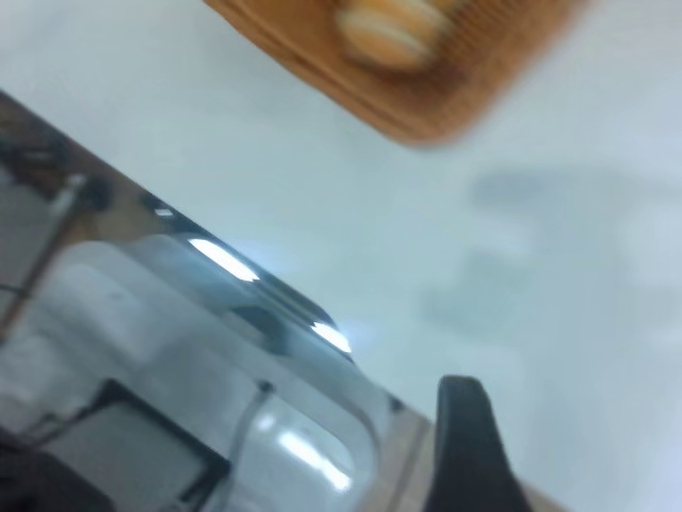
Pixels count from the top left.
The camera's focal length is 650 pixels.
Which object has the greater depth, the bread at (392, 29) or the spot at pixel (444, 259)?
[A] the bread at (392, 29)
[B] the spot at pixel (444, 259)
Answer: B
Checking: how far is the basket at (427, 116) from the bread at (392, 29)?
[A] 23.9 cm
[B] 11.3 cm
[C] 5.4 cm
Answer: C
Which is at less depth: the basket at (427, 116) or the spot at pixel (348, 331)?
[A] the basket at (427, 116)
[B] the spot at pixel (348, 331)
Answer: A
